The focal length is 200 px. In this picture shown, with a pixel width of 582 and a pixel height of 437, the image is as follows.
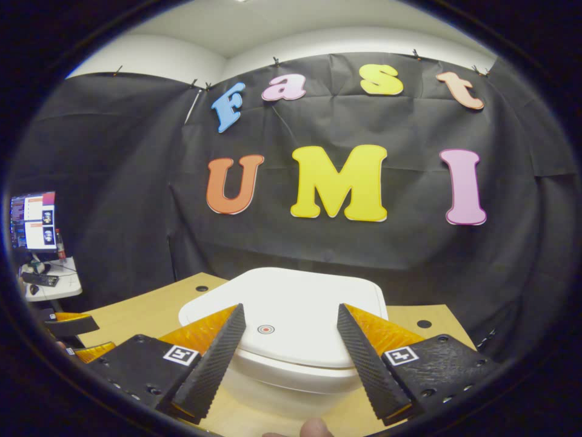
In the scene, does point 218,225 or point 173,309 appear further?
point 218,225

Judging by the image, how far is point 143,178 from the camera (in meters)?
0.822

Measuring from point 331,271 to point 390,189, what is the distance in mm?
376

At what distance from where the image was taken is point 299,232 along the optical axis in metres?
0.702

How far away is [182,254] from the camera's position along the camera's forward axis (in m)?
0.974

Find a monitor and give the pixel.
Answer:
(33, 221)

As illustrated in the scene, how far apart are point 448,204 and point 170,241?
1.320 meters

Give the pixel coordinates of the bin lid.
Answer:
(297, 297)

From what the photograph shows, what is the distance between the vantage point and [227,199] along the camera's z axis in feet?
2.758

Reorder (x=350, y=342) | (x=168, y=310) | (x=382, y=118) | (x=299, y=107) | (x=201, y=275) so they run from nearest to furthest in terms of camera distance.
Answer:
(x=350, y=342) < (x=168, y=310) < (x=382, y=118) < (x=299, y=107) < (x=201, y=275)

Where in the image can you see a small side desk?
(68, 286)

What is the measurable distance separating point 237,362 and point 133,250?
106.9cm

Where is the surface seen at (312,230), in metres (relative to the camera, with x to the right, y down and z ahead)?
(0.077, 0.048, 0.682)

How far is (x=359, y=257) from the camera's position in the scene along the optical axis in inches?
23.64

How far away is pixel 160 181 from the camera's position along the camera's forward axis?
0.899 metres

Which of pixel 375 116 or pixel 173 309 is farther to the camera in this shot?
pixel 375 116

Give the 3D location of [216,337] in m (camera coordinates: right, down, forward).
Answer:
(-0.043, 0.077, 0.086)

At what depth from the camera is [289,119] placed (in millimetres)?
723

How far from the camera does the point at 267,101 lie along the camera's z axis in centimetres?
77.2

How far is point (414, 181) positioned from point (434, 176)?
0.266 ft
